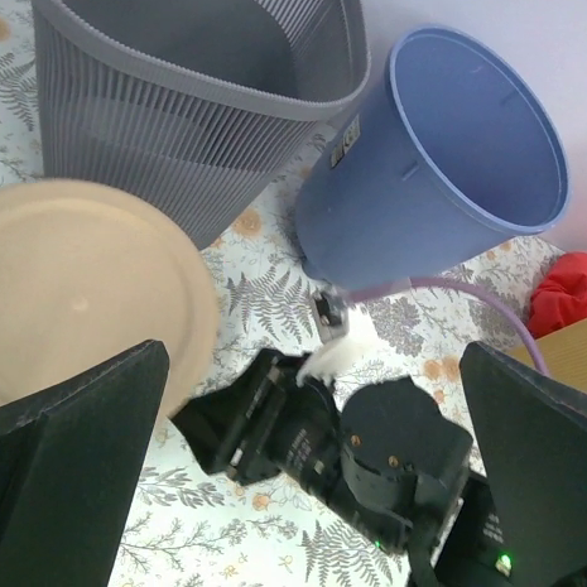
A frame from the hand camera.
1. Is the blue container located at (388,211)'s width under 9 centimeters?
no
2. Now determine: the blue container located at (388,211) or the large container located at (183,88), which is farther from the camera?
the blue container
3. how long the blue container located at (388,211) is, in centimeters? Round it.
31 centimeters
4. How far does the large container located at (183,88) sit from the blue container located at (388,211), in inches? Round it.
10 inches
